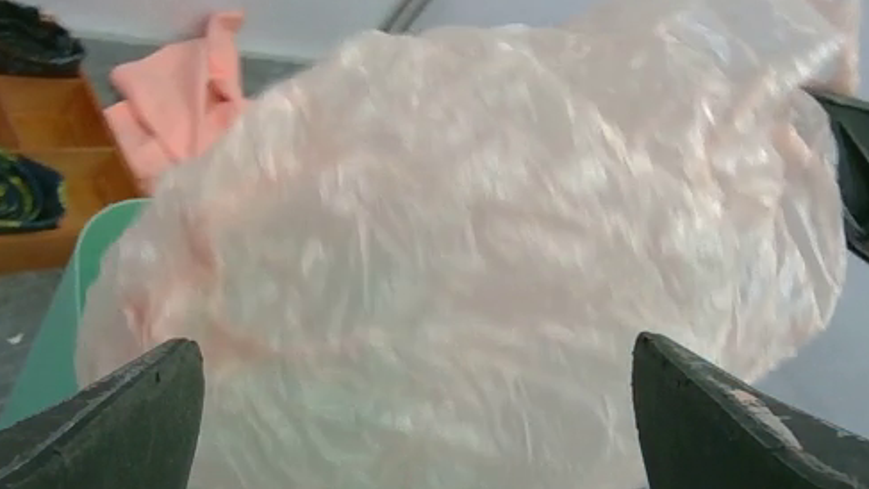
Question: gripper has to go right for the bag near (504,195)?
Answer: Yes.

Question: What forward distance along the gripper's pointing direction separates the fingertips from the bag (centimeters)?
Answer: 9.6 cm.

